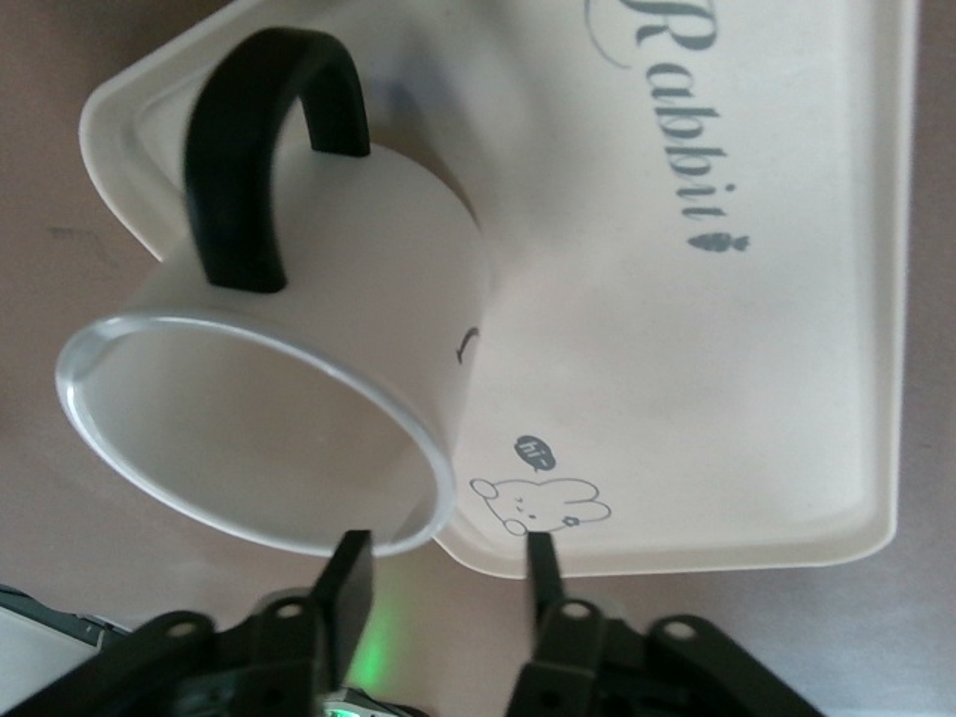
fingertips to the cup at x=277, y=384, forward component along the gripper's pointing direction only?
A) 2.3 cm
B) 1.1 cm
A)
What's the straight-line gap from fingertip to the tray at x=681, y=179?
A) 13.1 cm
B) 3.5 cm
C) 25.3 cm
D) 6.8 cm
A)
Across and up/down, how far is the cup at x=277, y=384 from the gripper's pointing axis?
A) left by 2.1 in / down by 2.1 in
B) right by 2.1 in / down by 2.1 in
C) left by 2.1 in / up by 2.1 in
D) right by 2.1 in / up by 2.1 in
C)
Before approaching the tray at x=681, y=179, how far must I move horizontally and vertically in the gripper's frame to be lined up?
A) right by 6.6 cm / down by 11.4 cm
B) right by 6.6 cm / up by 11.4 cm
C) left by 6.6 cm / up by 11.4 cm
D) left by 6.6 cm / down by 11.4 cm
B)
